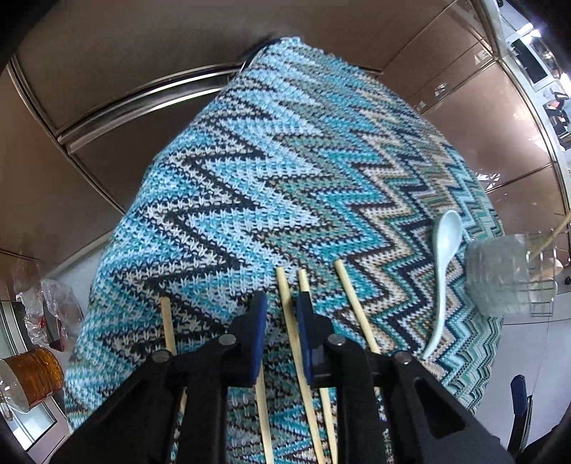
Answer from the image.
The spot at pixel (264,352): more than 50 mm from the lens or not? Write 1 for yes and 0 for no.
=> 1
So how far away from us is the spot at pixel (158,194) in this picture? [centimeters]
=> Approximately 11.7 cm
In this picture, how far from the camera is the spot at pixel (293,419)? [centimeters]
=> Approximately 11.5 cm
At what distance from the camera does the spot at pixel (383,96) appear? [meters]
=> Approximately 0.211 m
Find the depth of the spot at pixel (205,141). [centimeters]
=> Approximately 13.4 cm
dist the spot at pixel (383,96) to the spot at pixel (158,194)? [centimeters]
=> Approximately 27.1 cm
